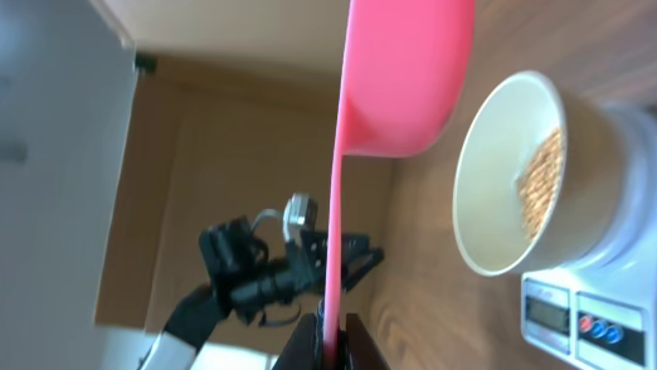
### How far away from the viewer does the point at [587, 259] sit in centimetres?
about 30.6 centimetres

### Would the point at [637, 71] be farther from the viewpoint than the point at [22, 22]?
no

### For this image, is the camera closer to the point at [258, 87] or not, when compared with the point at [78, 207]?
yes

